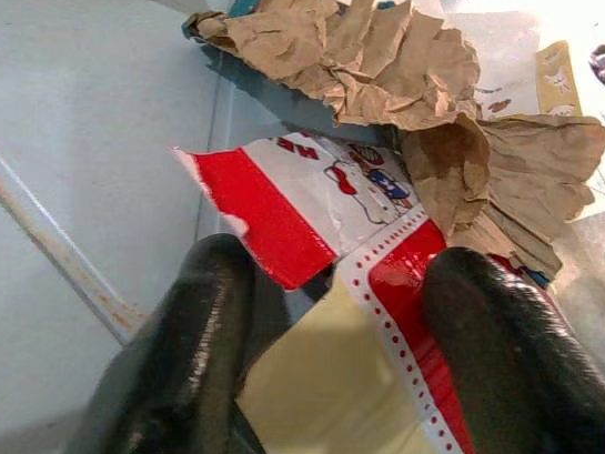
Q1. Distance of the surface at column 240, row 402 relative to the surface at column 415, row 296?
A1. Approx. 4.5 cm

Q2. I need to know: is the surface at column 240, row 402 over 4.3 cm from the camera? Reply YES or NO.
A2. YES

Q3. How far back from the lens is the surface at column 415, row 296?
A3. Approx. 10.2 cm

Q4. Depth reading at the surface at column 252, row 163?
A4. Approx. 11.9 cm

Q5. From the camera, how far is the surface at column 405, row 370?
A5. Approx. 9.6 cm

